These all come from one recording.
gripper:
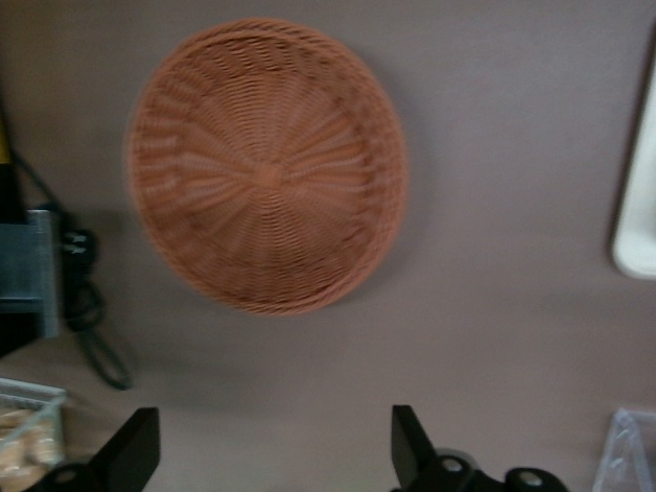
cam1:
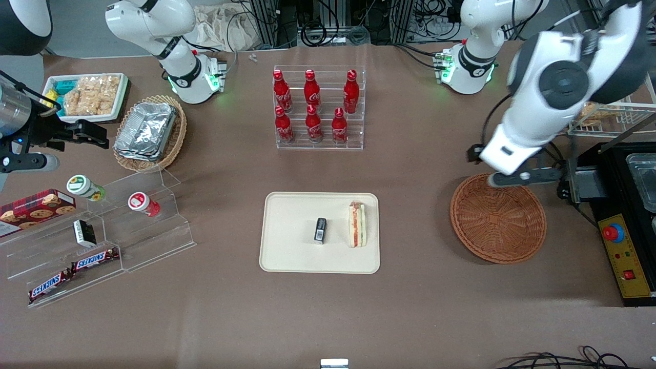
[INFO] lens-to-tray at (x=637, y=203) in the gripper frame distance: 40.7 centimeters.
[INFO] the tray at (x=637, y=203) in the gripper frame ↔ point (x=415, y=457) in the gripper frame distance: 42.4 centimeters.
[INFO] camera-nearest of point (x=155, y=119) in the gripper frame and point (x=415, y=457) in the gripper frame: Point (x=415, y=457) in the gripper frame.
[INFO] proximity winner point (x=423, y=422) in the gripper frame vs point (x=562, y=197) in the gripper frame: Point (x=562, y=197) in the gripper frame.
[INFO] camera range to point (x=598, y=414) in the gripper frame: 47.1 centimeters.
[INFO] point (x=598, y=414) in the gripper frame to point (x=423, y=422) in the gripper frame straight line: 20.5 centimeters.
